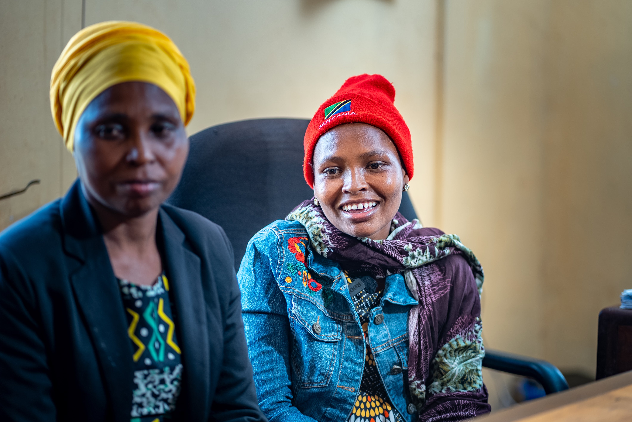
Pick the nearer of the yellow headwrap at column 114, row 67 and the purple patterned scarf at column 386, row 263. the yellow headwrap
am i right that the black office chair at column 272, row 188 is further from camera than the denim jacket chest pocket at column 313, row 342 yes
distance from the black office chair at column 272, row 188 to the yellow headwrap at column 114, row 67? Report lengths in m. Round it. 0.8 meters
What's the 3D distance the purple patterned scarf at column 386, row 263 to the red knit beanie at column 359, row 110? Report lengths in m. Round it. 0.3 meters
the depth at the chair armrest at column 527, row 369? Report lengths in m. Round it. 1.6 meters
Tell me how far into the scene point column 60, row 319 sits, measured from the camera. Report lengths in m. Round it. 1.0 meters
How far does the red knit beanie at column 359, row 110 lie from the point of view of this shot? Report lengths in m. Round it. 1.4 meters
